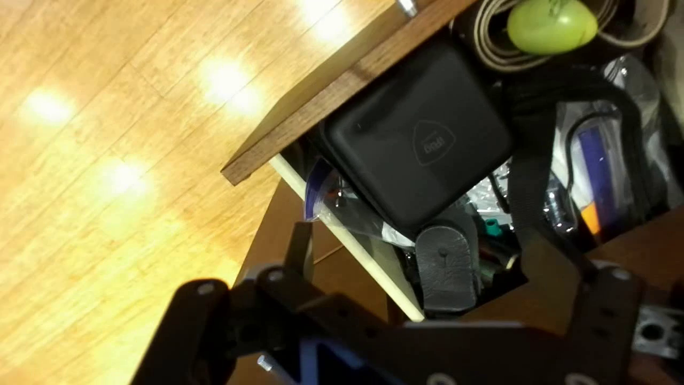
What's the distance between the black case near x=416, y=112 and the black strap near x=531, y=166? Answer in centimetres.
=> Roughly 10.6 centimetres in a straight line.
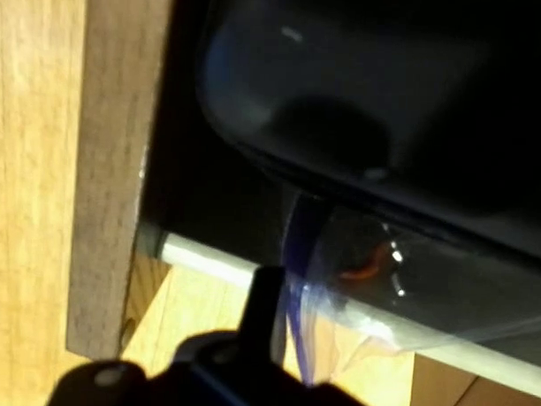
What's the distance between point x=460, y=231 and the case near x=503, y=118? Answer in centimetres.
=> Roughly 2.8 centimetres in a straight line.
